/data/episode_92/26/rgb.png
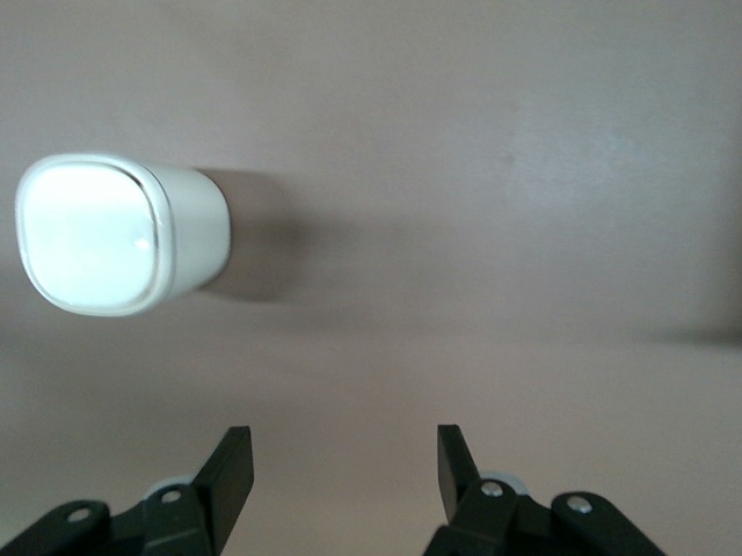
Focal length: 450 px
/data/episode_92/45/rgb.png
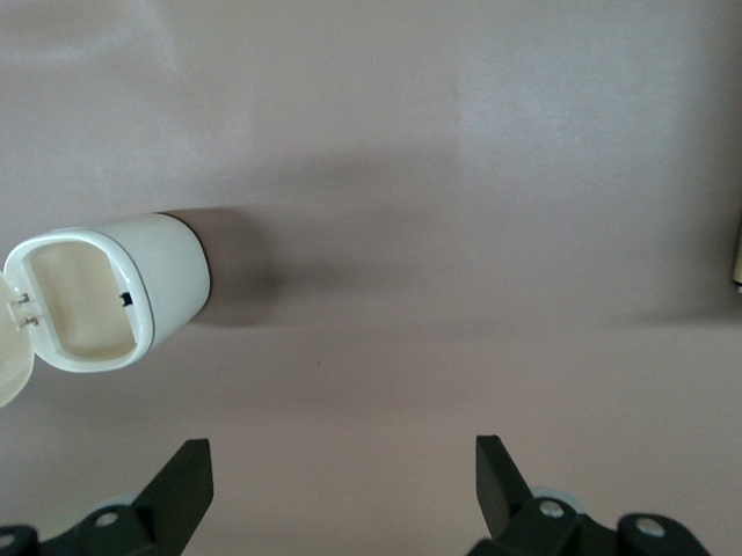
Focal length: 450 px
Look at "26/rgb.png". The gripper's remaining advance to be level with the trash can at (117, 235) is twenty centimetres.
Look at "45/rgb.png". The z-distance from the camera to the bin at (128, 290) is thirty-eight centimetres.
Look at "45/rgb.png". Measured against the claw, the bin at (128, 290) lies left.
